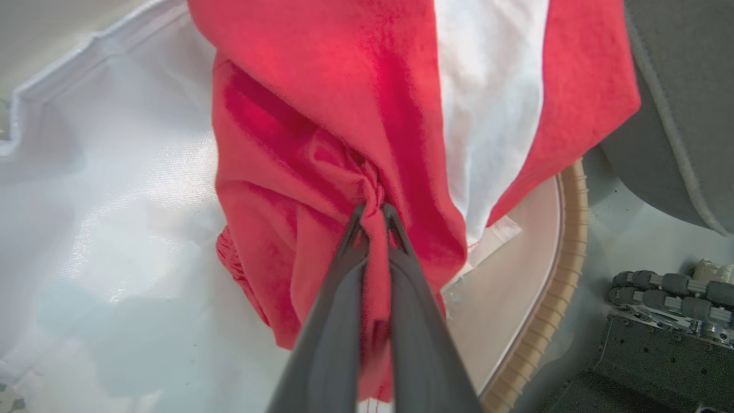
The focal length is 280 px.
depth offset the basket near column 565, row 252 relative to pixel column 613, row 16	4cm.
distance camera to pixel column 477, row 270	17cm.
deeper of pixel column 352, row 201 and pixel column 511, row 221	Pixel column 511, row 221.
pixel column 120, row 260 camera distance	15cm.
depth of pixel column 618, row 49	10cm.
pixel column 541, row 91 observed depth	10cm.
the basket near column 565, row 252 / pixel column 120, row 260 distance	24cm.
